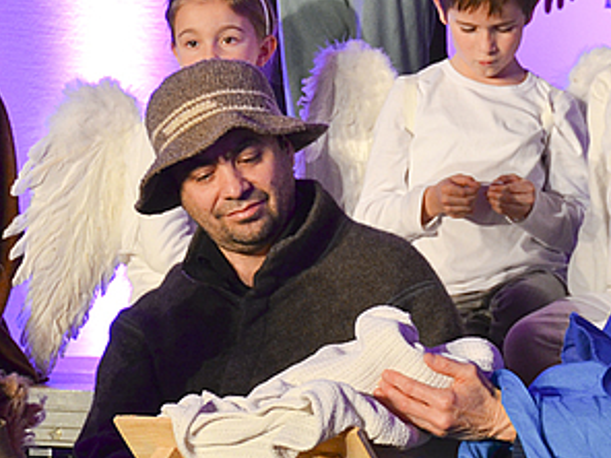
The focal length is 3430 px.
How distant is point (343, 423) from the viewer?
512 centimetres

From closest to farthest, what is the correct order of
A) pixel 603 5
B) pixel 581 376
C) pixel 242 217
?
pixel 581 376 < pixel 242 217 < pixel 603 5

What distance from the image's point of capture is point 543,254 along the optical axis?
23.9 ft

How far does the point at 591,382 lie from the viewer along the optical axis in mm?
5243

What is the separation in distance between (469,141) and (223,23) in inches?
29.9

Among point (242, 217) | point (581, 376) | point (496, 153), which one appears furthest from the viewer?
point (496, 153)

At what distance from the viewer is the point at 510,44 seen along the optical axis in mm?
7619

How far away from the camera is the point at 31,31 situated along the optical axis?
1218 centimetres

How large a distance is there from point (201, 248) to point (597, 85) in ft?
4.86

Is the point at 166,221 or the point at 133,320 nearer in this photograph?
the point at 133,320

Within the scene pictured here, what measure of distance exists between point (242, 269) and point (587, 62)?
1876mm

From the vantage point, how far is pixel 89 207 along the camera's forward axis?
8135 millimetres

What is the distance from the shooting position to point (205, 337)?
249 inches

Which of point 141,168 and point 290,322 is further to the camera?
point 141,168

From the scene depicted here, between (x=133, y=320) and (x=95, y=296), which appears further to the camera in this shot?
(x=95, y=296)

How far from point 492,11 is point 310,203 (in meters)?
1.23

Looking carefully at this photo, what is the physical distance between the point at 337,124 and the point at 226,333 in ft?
6.05

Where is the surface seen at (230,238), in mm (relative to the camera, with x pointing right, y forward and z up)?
(-138, 6270, -17)

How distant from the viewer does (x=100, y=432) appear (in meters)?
6.32

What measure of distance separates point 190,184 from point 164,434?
3.04 ft

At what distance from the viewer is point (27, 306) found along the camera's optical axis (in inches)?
323

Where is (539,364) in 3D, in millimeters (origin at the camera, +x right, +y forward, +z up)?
(435, 6360, -251)

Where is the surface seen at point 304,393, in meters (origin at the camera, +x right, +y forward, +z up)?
(0.00, 5.11, -0.25)
